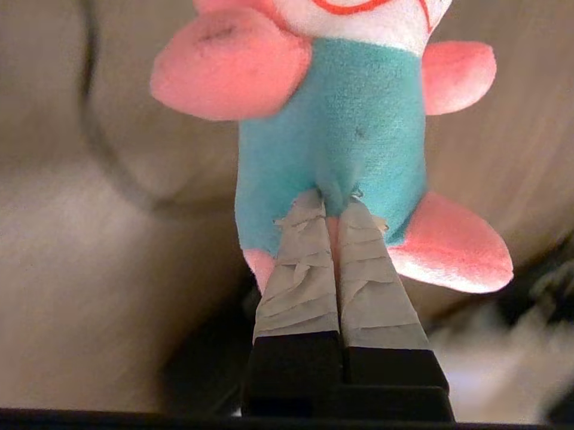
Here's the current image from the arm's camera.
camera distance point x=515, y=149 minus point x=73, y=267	70.5 cm
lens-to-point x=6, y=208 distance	47.1 cm
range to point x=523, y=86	113.3 cm
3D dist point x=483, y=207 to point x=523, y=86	39.3 cm
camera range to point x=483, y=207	130.5 cm
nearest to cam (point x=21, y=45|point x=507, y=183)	Point x=21, y=45
